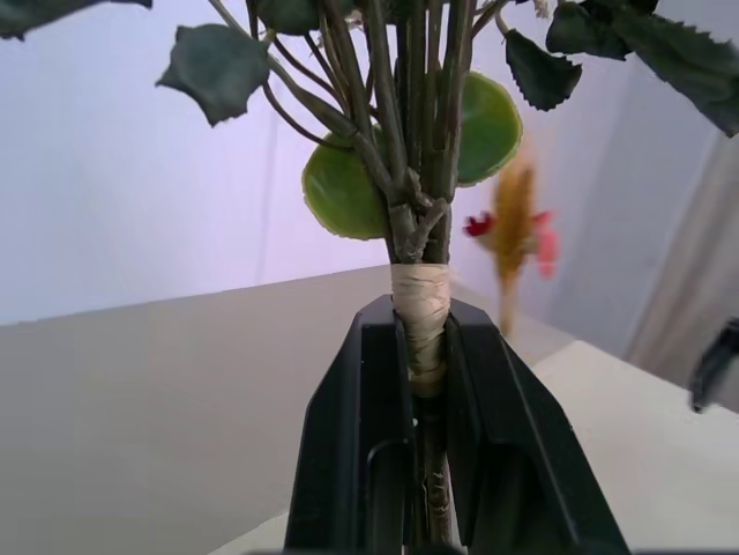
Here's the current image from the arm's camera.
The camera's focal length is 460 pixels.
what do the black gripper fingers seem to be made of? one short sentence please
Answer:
they look like they're made of hard black plastic.
Tell me the distance from the viewpoint to the pale tape wrap at (419, 312). Answer in cm.
Answer:
8.0cm
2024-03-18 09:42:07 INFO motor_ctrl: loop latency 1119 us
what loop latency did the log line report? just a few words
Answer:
1119 us
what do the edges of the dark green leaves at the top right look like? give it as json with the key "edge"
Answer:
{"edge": "jagged, with small teeth"}
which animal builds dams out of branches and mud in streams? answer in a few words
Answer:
the beaver
Depth ordering question: the surface at (276, 276) in front of the surface at (423, 190) relative to the camera? Write 1 for yes and 0 for no.
Answer:
0
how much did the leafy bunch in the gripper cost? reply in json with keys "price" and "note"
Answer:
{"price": null, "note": "can't tell the price from the photo"}
